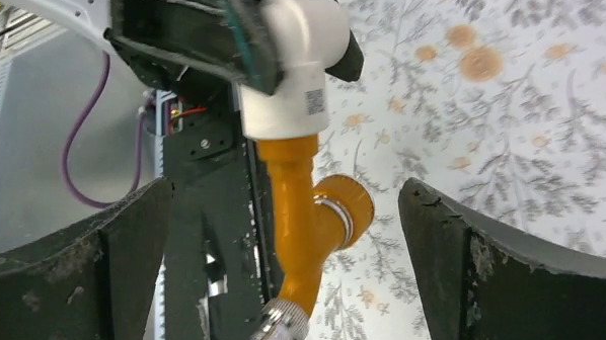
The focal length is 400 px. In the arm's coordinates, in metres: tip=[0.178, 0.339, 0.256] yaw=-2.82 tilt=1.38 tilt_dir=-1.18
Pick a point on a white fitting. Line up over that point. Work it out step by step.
White fitting: at (307, 25)
Where the gripper would land: (311, 213)
Offset right in the image ~ 0.017 m
Offset up in the image ~ 0.058 m
Image right, in the arm's axes = (cos(yaw), sin(yaw)) = (cos(-2.82), sin(-2.82)) = (-0.949, -0.316)
Image up, in the arm's axes = (-sin(yaw), cos(yaw)) = (0.316, -0.949)
Move = offset right * image right + offset up * image up = 0.017 * (-0.949, -0.316) + 0.058 * (0.316, -0.949) = (0.002, -0.060) m
Goal = tip + move = (0.178, 0.339) + (0.002, -0.060) = (0.180, 0.279) m
Distance to move = sqrt(0.002**2 + (-0.060)**2) = 0.060 m
Lined up already (within 0.02 m)? 0.060 >= 0.02, so no
